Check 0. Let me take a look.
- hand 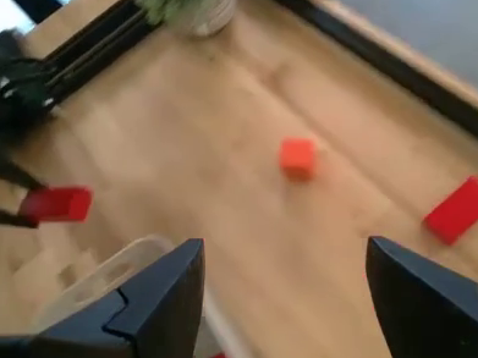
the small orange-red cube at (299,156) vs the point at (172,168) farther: The point at (172,168)
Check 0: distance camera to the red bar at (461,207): 32.9 centimeters
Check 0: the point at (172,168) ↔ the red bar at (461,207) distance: 29.3 centimeters
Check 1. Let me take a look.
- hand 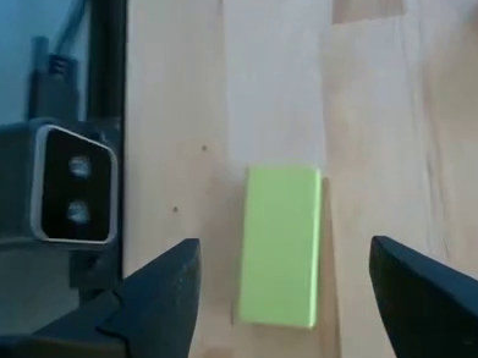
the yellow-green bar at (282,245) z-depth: 14.9 centimeters
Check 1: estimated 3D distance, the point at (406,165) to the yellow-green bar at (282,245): 6.1 centimeters
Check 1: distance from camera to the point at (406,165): 15.8 centimeters
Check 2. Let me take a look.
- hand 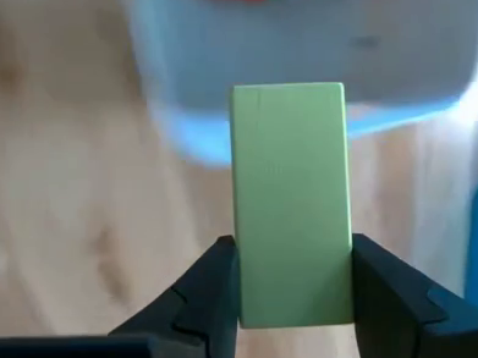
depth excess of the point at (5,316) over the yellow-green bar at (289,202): 11.8 centimeters
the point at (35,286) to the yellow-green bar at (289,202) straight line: 17.5 centimeters
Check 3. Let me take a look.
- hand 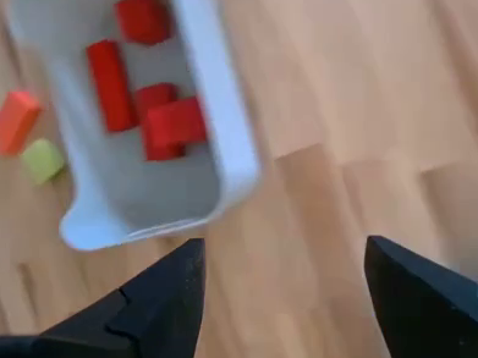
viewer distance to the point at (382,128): 27.5 centimeters
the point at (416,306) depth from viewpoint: 7.6 centimeters
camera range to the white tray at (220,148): 25.7 centimeters
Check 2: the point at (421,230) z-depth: 31.1 centimeters
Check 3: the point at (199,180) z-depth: 33.0 centimeters
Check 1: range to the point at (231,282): 16.7 centimeters
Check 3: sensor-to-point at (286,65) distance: 29.8 centimeters
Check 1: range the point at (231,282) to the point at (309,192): 5.2 centimeters
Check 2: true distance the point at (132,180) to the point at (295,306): 14.2 centimeters
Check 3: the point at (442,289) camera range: 7.1 centimeters
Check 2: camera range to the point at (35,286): 20.8 centimeters
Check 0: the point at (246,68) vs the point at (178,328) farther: The point at (246,68)
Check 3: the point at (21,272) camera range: 42.1 centimeters
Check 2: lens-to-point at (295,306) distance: 8.8 centimeters
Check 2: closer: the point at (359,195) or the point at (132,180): The point at (132,180)
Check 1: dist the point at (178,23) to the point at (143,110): 4.7 centimeters
